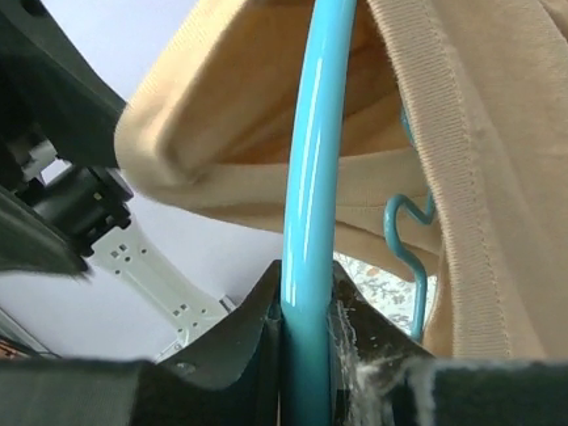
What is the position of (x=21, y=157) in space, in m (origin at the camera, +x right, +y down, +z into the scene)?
(-0.111, -0.023, 0.221)

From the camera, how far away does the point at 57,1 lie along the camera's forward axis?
78.1 cm

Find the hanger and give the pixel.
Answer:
(312, 119)

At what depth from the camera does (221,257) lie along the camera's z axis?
99.5cm

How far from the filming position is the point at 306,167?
4.33 inches

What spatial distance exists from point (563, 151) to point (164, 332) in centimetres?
92.0

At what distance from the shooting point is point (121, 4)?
816 millimetres

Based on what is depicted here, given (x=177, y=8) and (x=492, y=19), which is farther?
(x=177, y=8)

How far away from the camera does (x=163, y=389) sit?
38 millimetres

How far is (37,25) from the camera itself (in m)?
0.186

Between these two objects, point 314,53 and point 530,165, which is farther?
point 530,165

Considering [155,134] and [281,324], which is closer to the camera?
[281,324]

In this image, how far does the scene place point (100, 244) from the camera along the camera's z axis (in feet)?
1.727

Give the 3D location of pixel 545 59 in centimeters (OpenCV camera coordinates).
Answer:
(7.8, -4.6, 14.9)

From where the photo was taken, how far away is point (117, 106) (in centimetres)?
18.5

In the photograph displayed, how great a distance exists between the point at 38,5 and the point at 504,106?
168 mm

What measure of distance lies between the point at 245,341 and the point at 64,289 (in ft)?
2.902

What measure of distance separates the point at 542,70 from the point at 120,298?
88.8 centimetres
